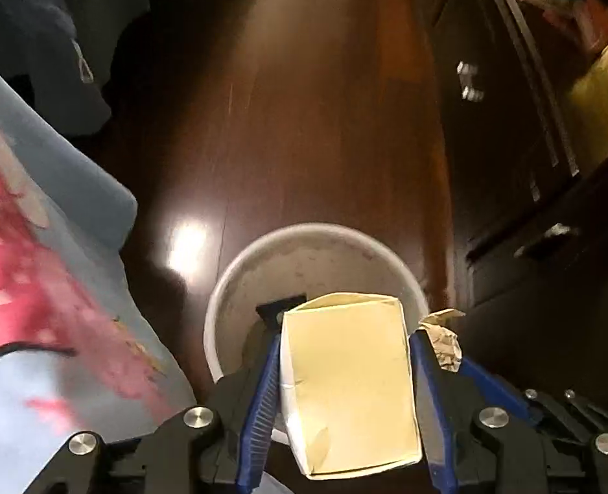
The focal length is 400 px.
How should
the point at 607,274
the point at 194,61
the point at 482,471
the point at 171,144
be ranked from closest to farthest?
the point at 482,471 < the point at 607,274 < the point at 171,144 < the point at 194,61

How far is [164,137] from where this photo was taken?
70.7 centimetres

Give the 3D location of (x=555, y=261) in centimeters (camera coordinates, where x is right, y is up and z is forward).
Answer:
(27.4, -1.7, 37.3)

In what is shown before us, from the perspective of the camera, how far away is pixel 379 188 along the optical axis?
0.712 m

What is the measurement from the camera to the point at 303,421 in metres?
0.104

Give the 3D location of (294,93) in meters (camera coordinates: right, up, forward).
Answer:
(-0.024, 0.315, 0.778)

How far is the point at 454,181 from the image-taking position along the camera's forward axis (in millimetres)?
695

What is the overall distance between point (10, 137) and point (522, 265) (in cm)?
54.9

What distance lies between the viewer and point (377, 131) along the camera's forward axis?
761mm

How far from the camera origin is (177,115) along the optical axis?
0.728m

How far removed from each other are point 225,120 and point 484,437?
74.8cm

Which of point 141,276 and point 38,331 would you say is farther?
point 141,276

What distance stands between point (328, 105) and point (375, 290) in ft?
1.540

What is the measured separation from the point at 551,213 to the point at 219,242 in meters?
0.493

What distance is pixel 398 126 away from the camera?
2.535ft

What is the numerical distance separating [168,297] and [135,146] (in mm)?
302

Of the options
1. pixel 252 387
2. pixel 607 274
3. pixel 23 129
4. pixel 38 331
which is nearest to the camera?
pixel 252 387

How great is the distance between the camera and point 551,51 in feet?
1.417

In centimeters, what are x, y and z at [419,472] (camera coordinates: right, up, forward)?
(17.1, -35.3, 52.7)

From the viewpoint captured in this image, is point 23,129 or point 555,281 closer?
point 23,129

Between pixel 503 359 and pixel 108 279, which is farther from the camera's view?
pixel 503 359

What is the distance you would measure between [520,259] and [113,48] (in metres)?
0.743

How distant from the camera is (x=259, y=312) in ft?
1.713
